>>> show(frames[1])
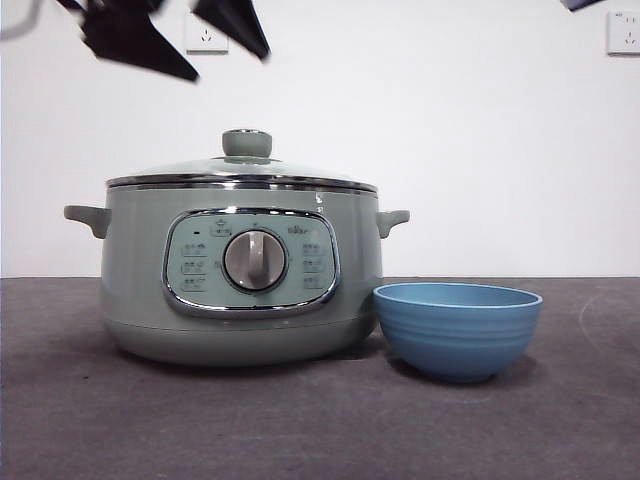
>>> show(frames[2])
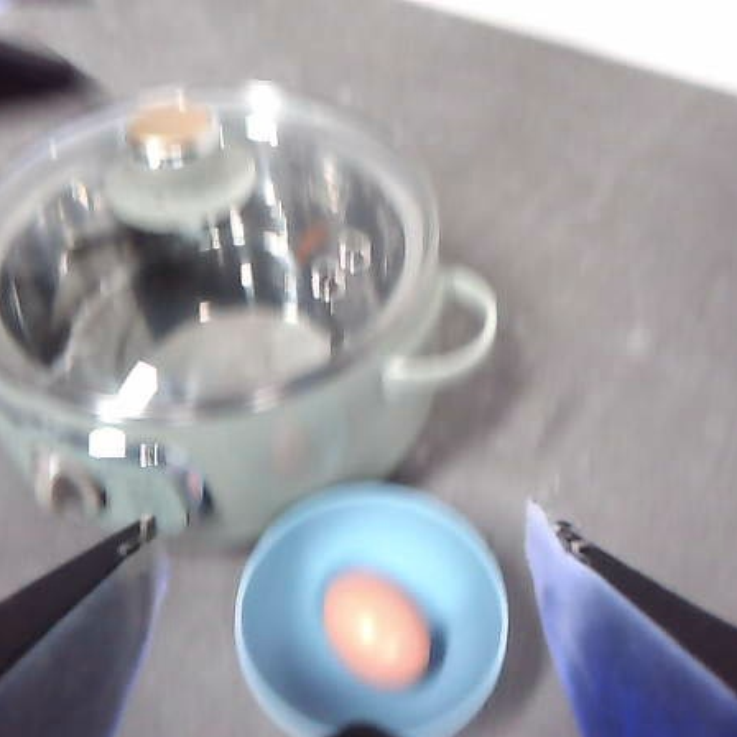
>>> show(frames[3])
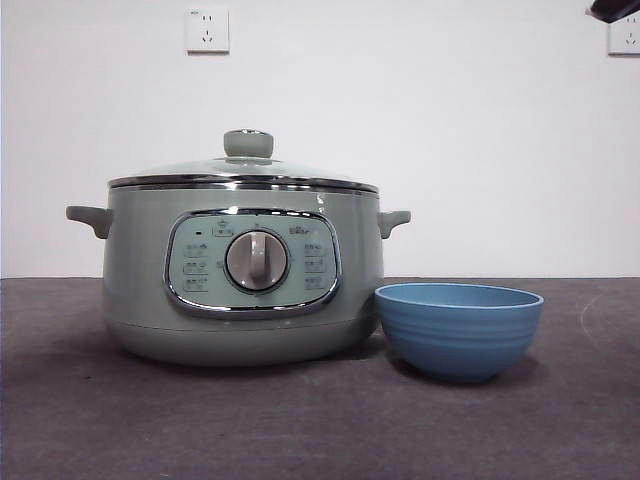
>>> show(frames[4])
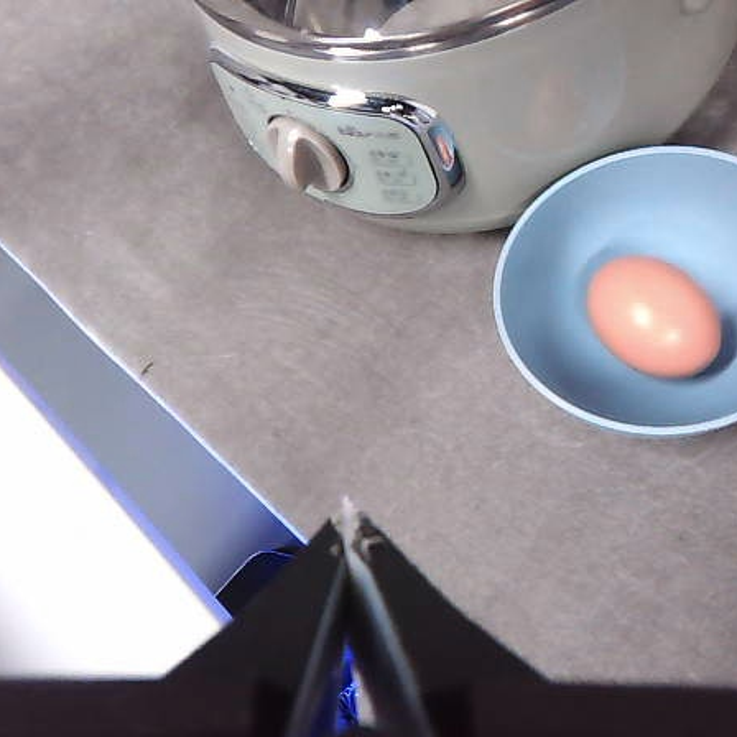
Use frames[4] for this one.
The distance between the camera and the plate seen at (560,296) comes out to 13.1 in.
